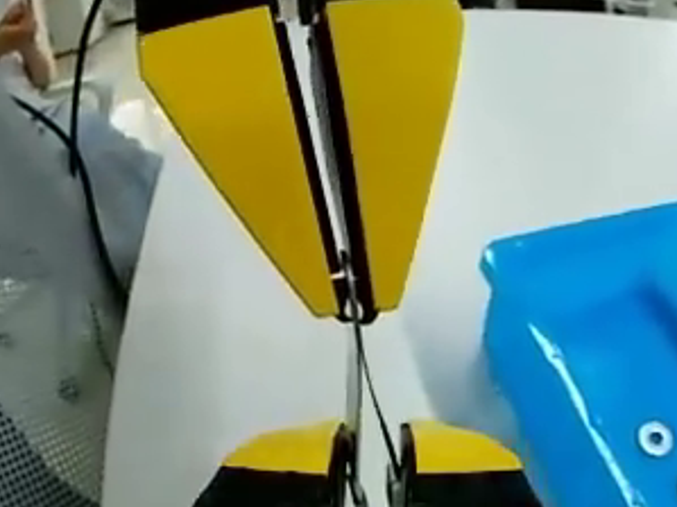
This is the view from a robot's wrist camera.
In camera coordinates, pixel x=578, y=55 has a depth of 49.5cm.
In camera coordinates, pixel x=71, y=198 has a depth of 23.1cm.
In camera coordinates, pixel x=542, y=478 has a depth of 15.2cm.
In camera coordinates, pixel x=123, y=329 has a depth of 23.5cm.
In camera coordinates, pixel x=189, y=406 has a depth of 18.8cm.
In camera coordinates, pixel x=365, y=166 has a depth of 6.8cm.
